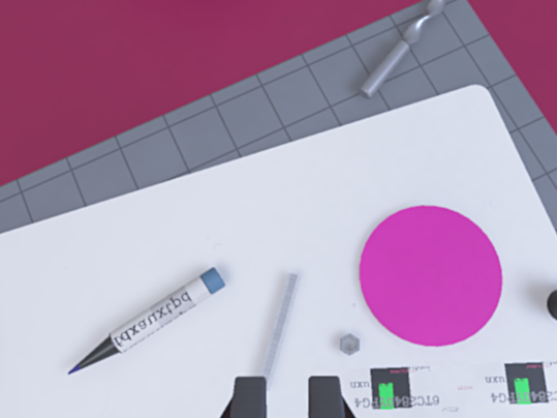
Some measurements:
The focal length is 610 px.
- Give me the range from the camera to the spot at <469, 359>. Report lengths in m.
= 0.413
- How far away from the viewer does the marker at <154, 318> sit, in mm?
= 410
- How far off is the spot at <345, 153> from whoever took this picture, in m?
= 0.456
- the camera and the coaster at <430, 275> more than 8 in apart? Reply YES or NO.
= YES
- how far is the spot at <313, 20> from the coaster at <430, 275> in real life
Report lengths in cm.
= 98.6
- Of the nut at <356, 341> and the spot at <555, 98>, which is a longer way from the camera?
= spot at <555, 98>
